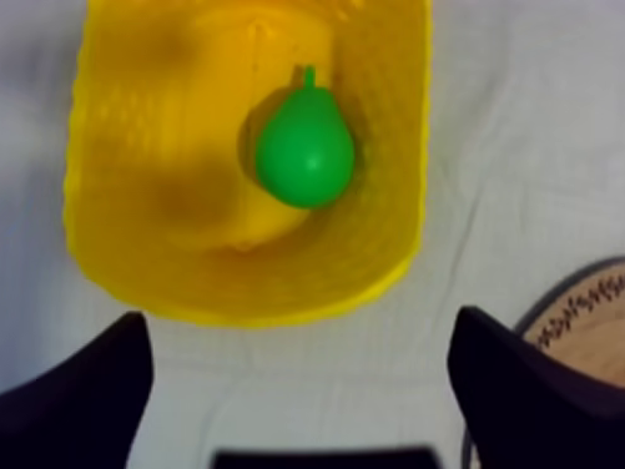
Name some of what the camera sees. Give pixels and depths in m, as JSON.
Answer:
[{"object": "pear", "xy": [303, 147], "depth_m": 0.288}]

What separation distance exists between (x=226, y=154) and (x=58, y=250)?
5.96 inches

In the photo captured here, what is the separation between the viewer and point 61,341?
1.122 ft

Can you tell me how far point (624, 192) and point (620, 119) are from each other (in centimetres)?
7.1

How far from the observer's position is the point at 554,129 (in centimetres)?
37.8

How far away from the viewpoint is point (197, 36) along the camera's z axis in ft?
1.059

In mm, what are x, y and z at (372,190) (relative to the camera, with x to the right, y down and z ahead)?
(38, -28, 302)

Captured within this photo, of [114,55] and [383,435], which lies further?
[383,435]

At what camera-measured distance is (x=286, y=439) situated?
1.219ft

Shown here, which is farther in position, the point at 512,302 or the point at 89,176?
the point at 512,302

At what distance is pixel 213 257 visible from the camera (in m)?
0.333

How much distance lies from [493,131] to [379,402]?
0.241m

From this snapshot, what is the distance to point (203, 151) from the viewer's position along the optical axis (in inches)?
13.23

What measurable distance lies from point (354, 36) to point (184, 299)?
211 millimetres

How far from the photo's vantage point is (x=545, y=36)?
37.1cm

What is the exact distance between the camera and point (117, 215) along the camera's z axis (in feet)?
0.878

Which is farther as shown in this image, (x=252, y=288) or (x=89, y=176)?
(x=252, y=288)

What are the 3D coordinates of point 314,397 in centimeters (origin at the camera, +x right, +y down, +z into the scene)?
(0.3, 13.0, 37.2)
